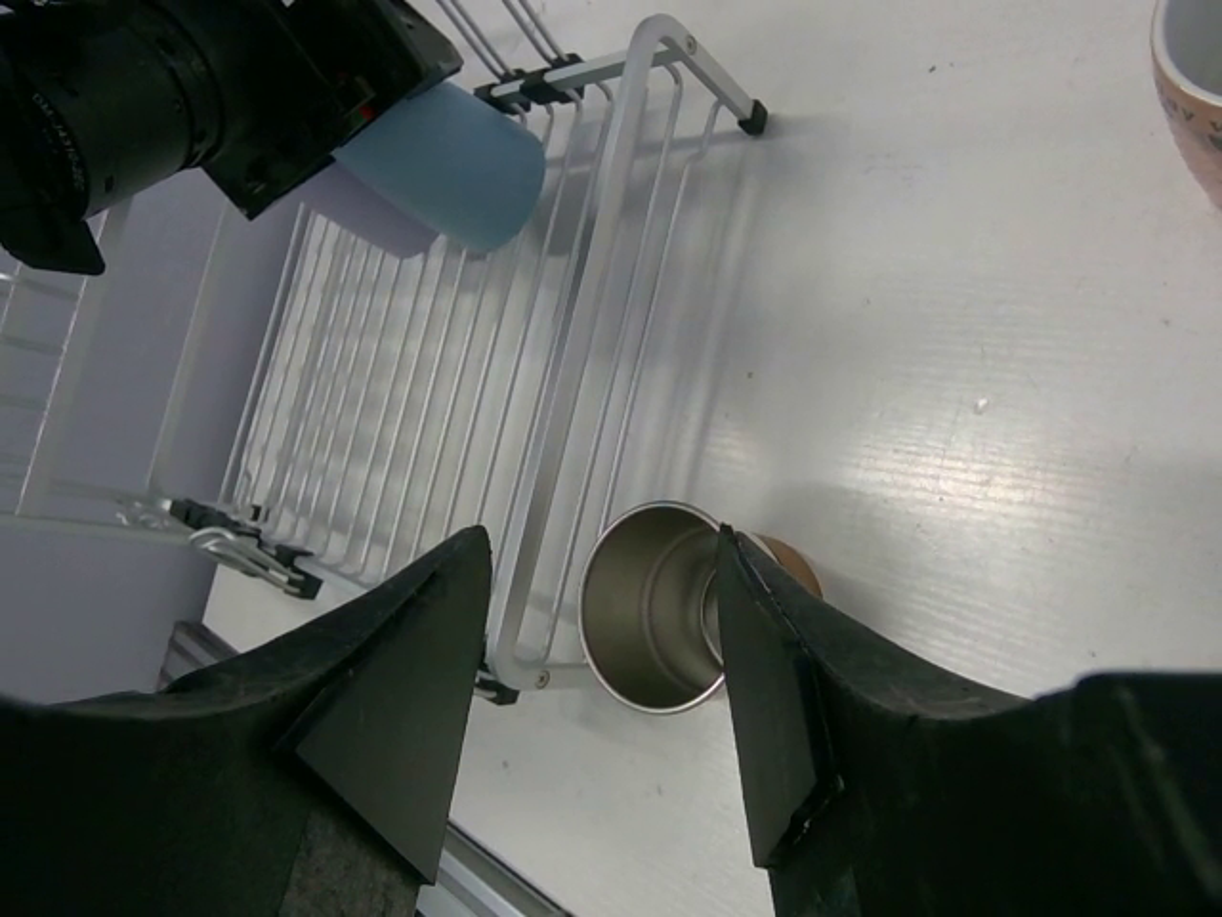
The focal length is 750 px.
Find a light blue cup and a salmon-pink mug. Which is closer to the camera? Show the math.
Light blue cup: pixel (455, 163), depth: about 38.2 cm
Salmon-pink mug: pixel (1186, 39), depth: about 20.9 cm
Comparison: 20.9 < 38.2
Closer: salmon-pink mug
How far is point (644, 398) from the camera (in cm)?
40.8
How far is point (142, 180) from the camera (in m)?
0.242
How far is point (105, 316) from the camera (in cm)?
61.3
